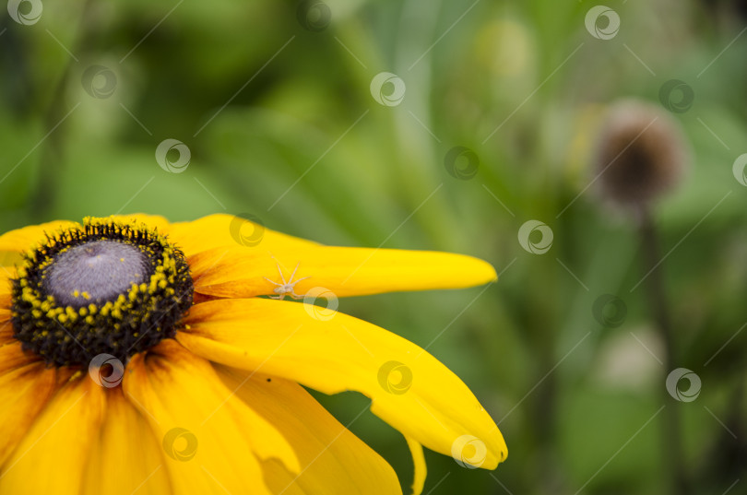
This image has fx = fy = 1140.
What would you say the width of the dark flower center @ <100, 293> is? Round it. Answer: around 2 centimetres
Width across the dried seed head @ <639, 155>, please. Round it. Answer: around 2 centimetres
I want to know how far the white crab spider @ <286, 285> is from the camera. Round it. Answer: around 14 centimetres
What's the distance to the dried seed head @ <639, 155> from the camera position? Round it. Answer: around 20 centimetres
